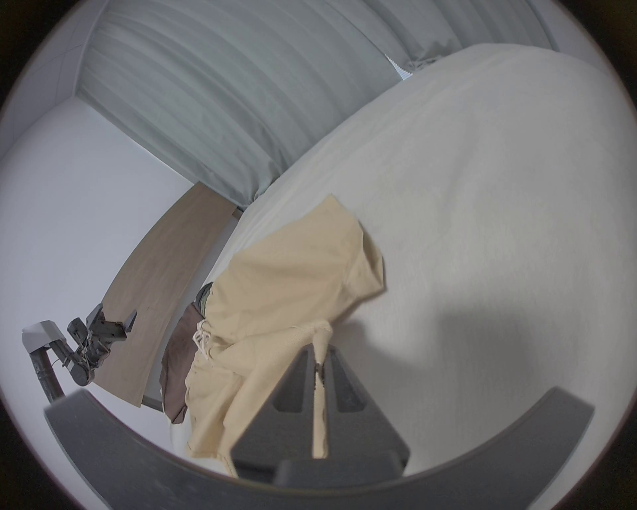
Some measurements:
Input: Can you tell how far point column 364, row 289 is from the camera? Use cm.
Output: 11.4 centimetres
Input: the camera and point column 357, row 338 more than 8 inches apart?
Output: Nope
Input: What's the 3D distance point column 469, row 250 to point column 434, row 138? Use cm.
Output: 18.6 centimetres
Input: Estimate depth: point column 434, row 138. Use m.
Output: 0.177 metres
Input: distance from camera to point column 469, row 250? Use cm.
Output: 9.0 centimetres
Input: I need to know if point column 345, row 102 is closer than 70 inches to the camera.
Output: Yep
